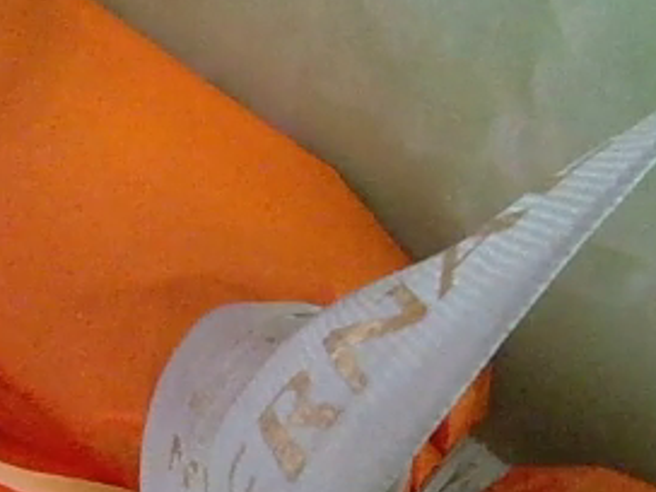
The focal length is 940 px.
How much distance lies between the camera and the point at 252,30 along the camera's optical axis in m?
0.166

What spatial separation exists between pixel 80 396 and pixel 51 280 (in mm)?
19

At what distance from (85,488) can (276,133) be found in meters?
0.067

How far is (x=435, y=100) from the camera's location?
0.150 meters

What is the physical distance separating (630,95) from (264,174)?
2.18 inches

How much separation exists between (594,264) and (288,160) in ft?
0.167

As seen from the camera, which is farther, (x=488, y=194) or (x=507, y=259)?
(x=488, y=194)

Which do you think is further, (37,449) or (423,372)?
(37,449)

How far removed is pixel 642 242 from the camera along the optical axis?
0.141m

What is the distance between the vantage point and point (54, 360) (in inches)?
5.60

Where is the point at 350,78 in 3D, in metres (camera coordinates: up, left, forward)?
(0.028, -0.003, 0.158)

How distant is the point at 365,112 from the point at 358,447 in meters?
0.090

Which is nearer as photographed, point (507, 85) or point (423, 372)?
point (423, 372)

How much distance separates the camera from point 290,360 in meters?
0.094

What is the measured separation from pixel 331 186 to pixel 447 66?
1.08 inches

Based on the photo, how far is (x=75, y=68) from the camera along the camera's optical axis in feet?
0.510

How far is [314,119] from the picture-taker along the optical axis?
167 millimetres

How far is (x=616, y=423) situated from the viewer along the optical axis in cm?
16.0

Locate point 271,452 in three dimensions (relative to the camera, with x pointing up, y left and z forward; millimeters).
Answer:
(-19, 5, 87)

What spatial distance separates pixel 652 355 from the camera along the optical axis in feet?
0.490

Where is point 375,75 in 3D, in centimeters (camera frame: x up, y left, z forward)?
(2.7, -0.7, 15.5)
